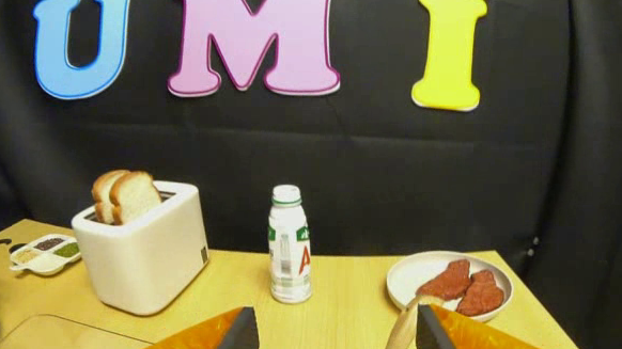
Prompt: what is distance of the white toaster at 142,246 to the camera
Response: 41.0 cm.

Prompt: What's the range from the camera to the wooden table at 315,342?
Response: 39.9 cm.

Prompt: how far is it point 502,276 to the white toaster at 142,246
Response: 52.7 cm.

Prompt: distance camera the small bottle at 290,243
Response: 46.0 cm.

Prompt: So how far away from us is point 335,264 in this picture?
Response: 60.5 cm.

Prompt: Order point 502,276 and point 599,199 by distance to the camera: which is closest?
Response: Point 502,276.

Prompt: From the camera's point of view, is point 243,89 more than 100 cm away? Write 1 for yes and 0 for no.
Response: 0

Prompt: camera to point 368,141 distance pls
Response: 69.7 cm.

